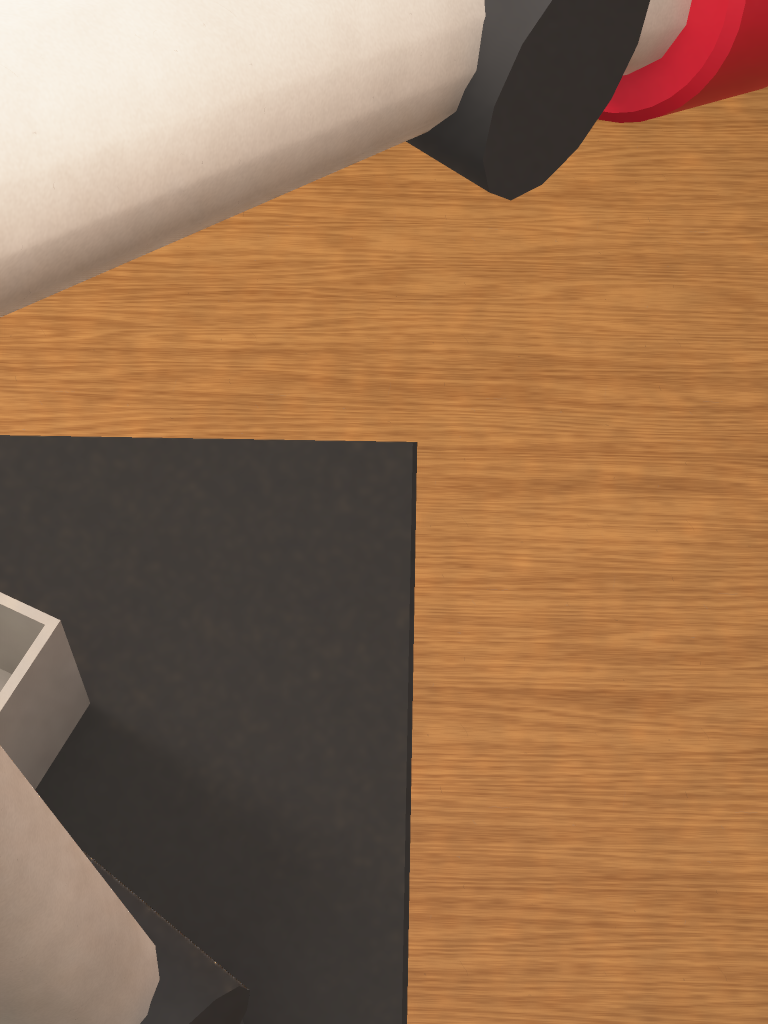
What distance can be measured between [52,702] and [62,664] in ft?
0.06

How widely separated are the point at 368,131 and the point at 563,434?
1.58m

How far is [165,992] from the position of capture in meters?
0.51

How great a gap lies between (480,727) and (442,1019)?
28.5cm

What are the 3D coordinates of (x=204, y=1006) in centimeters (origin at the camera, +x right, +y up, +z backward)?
(-5.1, -14.1, -51.2)

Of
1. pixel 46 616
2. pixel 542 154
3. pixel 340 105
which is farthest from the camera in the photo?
pixel 46 616

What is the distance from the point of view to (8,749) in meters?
0.68

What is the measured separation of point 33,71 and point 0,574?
52.6 centimetres

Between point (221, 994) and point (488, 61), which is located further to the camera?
point (221, 994)

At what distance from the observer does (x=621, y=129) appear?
213.4 centimetres

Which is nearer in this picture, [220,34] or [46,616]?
[220,34]

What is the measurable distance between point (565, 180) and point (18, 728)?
5.032 ft

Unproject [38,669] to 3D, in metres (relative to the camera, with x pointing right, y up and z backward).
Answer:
(-0.129, -0.059, -0.672)

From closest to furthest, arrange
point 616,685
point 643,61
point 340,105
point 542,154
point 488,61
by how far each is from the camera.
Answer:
point 340,105 → point 488,61 → point 542,154 → point 643,61 → point 616,685

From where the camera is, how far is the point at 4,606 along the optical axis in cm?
67.6

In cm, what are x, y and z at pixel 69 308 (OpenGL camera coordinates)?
(-35.1, 22.7, -200.6)

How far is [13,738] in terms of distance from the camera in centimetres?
67.6

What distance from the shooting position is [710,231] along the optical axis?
205.5 cm

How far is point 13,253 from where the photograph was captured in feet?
0.85

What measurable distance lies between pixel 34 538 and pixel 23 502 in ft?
0.06

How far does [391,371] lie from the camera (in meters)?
1.96

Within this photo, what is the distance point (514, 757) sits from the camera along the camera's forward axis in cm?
173.0
